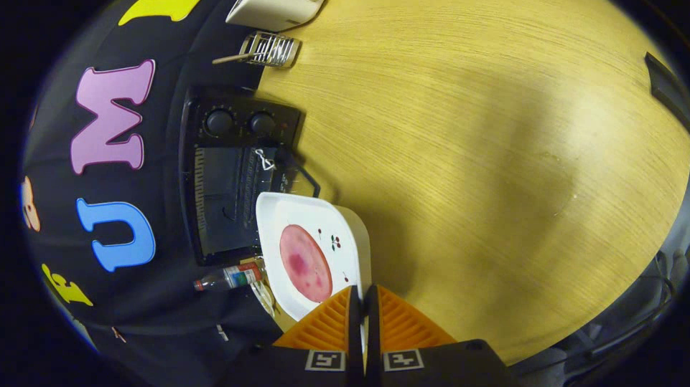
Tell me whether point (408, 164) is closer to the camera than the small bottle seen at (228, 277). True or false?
true
